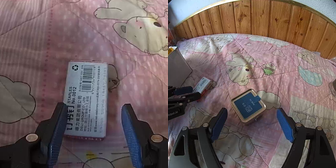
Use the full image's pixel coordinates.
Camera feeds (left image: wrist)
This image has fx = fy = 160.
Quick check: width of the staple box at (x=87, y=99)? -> 4 cm
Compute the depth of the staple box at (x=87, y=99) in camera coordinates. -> 13 cm
